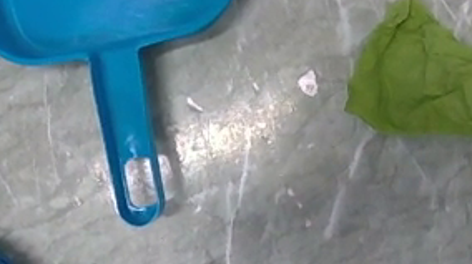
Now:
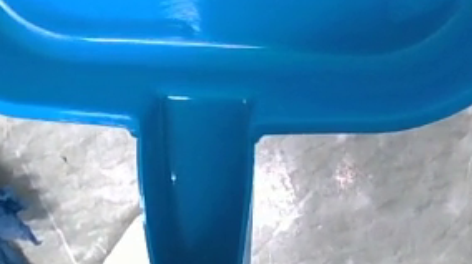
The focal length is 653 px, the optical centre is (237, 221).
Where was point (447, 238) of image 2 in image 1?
out of view
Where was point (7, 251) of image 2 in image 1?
out of view
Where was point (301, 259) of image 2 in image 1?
out of view
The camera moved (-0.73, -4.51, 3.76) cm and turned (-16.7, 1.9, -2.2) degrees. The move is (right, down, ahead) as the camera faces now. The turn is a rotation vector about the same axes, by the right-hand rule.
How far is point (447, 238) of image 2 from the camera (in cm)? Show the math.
Match in image 1: out of view, so can't triangulate
Estimated depth ≈ 25.9 cm
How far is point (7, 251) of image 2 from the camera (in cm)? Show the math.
Match in image 1: out of view, so can't triangulate
Estimated depth ≈ 27.2 cm
